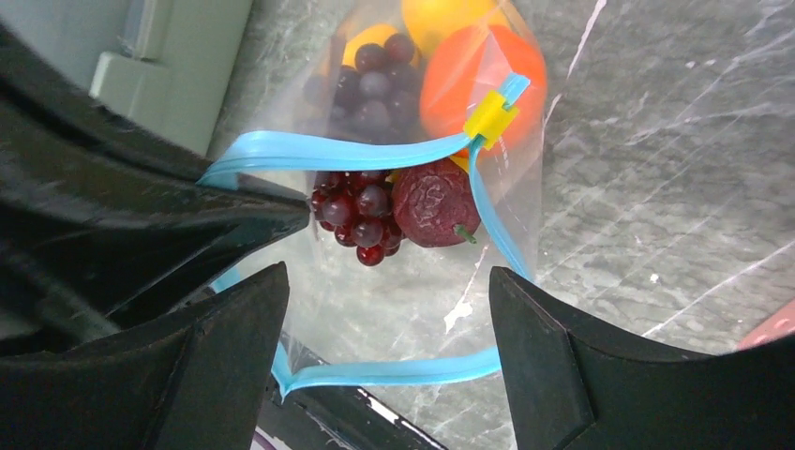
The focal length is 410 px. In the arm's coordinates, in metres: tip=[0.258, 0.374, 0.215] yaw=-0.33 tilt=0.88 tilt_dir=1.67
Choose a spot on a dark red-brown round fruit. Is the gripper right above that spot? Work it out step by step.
Dark red-brown round fruit: at (431, 194)
Going straight down, the gripper lands at: (510, 226)
Gap right in the picture ≈ -0.023 m
Gap up in the picture ≈ 0.028 m
Picture right, in the arm's axes = (cos(yaw), sin(yaw)) = (cos(-0.33), sin(-0.33)) = (0.946, -0.324)
Picture up, in the arm's axes = (-sin(yaw), cos(yaw)) = (0.324, 0.946)
Move = gap right × picture right + gap up × picture up = -0.023 × (0.946, -0.324) + 0.028 × (0.324, 0.946) = (-0.013, 0.034) m
New position = tip + move = (0.258, 0.374) + (-0.013, 0.034) = (0.245, 0.408) m
Length of the move = √((-0.013)² + 0.034²) = 0.036 m
Lined up (within 0.02 m)? 0.036 ≥ 0.02, so no
